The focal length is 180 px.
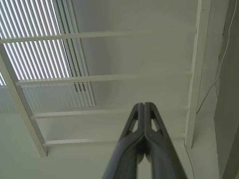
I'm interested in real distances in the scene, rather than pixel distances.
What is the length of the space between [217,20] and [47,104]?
0.993 meters

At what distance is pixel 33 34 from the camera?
2.715 feet

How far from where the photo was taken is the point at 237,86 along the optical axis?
0.705 m

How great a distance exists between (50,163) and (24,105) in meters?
0.370

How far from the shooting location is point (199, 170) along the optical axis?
3.085 feet

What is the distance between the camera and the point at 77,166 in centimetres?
102.0

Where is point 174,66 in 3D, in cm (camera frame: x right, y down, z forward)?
(30.7, -13.0, 99.7)

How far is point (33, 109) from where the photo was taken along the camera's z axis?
3.456 feet

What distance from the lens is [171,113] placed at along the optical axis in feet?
3.393

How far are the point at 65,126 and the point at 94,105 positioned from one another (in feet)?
0.671

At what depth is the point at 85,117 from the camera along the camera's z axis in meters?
1.088

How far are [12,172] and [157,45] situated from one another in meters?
1.064

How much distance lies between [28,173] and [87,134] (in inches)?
15.25

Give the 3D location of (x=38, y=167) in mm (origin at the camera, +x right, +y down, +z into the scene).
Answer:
(-448, 435, 1047)

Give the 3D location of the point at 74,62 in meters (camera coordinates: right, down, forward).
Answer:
(-0.210, -0.129, 0.902)

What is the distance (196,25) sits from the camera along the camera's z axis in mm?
673

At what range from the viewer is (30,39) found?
2.574 ft

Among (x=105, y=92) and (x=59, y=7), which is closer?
(x=59, y=7)

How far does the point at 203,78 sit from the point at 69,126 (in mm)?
812

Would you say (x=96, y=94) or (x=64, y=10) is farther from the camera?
(x=96, y=94)
